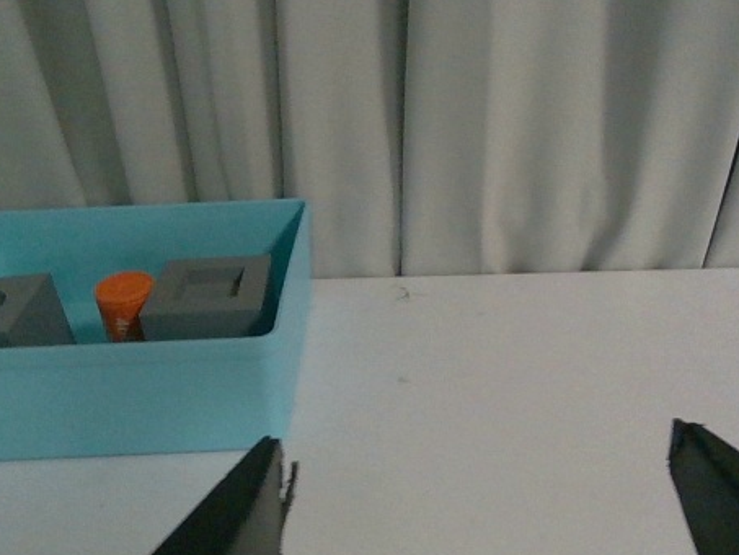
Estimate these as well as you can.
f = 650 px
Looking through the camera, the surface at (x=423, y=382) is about 54 cm away.
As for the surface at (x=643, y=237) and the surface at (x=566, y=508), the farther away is the surface at (x=643, y=237).
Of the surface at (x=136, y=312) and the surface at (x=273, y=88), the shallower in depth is the surface at (x=136, y=312).
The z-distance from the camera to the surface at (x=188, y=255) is 65 cm.
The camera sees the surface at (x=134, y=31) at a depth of 56 cm.
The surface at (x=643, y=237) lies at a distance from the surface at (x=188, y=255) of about 46 cm.
